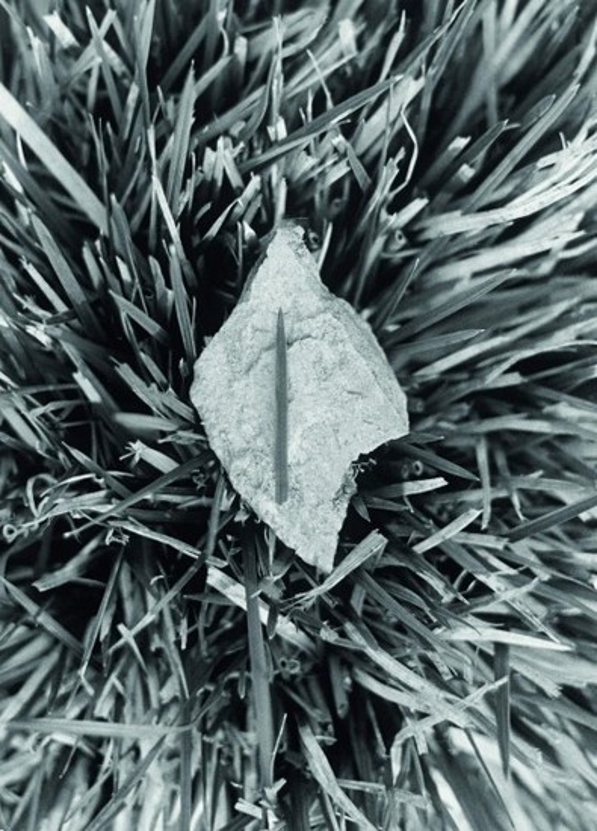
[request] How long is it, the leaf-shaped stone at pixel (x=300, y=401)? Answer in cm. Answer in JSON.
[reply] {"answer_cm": 6.3}
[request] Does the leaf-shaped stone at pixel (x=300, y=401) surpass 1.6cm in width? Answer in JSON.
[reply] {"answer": true}
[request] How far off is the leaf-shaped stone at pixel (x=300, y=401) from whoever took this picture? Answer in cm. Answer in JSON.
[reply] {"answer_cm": 28.7}
